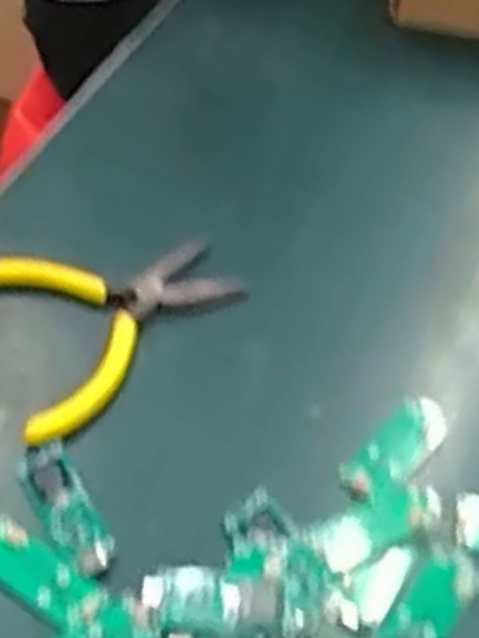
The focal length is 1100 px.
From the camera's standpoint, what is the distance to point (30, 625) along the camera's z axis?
373mm

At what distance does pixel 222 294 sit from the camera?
477 millimetres

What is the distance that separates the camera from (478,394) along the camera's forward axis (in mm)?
458

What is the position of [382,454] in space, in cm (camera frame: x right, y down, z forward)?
(5.6, 5.3, 43.5)

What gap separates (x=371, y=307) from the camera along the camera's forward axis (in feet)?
1.624

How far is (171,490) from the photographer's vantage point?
0.461 m

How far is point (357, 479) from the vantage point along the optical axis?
0.421 metres

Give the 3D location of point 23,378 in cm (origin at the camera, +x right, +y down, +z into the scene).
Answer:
(-8.7, 2.4, 44.1)

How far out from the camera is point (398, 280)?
1.654 feet

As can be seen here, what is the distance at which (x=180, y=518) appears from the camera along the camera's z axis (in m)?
0.459

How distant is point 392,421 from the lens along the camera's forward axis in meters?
0.442
